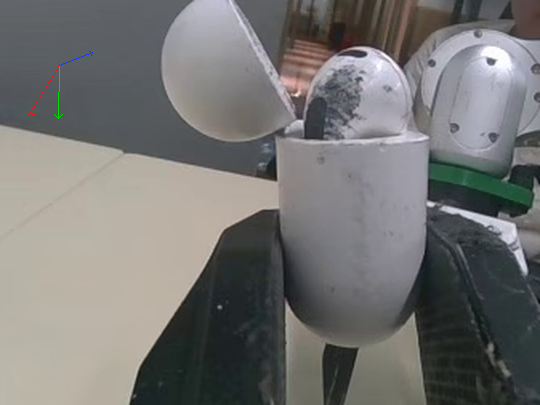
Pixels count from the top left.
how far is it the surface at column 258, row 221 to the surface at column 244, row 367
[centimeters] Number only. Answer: 3.0
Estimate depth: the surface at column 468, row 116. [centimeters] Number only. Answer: 29.2
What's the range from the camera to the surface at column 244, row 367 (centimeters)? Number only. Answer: 6.3
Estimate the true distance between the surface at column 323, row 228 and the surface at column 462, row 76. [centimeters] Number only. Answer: 23.8
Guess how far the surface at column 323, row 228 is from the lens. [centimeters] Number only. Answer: 8.2
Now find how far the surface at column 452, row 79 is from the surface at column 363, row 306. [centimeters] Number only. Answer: 24.0
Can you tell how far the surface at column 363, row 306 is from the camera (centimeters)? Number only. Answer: 8.3
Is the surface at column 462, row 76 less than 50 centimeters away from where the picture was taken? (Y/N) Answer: Y
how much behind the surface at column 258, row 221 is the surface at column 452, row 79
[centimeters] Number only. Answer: 20.9
